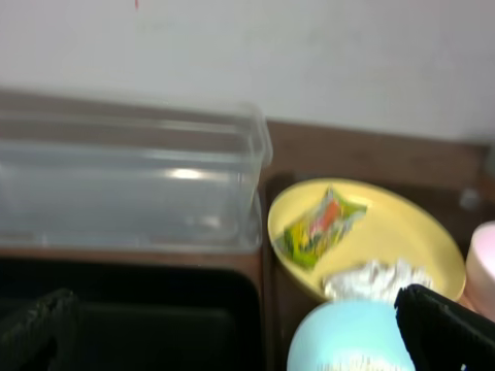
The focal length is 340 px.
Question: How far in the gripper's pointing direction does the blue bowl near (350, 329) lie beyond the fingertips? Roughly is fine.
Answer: Around 0.10 metres

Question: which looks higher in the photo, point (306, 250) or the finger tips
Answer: Point (306, 250)

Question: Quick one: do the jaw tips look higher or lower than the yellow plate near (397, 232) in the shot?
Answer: Lower

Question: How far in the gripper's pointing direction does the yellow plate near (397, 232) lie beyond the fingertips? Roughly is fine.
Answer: Around 0.23 metres

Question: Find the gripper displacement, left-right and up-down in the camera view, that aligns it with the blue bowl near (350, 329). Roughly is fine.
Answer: Right by 0.08 metres / down by 0.13 metres

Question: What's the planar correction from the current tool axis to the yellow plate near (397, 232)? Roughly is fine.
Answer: Right by 0.18 metres / down by 0.13 metres

